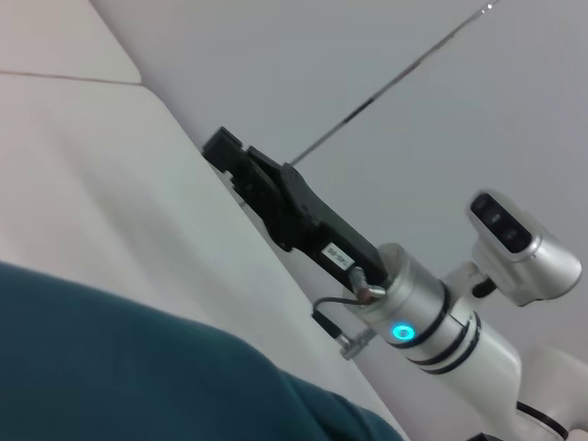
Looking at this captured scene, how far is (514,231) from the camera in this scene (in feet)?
1.55

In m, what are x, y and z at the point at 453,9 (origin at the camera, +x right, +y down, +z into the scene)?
(0.171, -0.227, 0.695)

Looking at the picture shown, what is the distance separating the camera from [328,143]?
759 millimetres

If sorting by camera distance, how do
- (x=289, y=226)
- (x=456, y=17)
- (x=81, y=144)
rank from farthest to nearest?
(x=456, y=17), (x=81, y=144), (x=289, y=226)

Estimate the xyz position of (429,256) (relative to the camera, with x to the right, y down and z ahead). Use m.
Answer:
(0.158, 0.042, 0.749)

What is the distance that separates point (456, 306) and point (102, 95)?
42.8 cm

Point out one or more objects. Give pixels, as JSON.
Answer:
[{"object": "shirt", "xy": [104, 384]}]

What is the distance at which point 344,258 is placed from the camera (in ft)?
1.62

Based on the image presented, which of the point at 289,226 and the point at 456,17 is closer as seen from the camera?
the point at 289,226

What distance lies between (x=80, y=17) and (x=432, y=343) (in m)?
0.56

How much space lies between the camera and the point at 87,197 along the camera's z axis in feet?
1.77

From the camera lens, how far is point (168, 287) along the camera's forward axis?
552 mm

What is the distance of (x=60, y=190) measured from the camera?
0.51 m

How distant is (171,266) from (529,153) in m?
0.40

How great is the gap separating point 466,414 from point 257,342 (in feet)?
1.03

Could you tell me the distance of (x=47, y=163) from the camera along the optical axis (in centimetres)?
52.3

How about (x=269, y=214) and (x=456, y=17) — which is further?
(x=456, y=17)

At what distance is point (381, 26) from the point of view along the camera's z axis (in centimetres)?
71.9
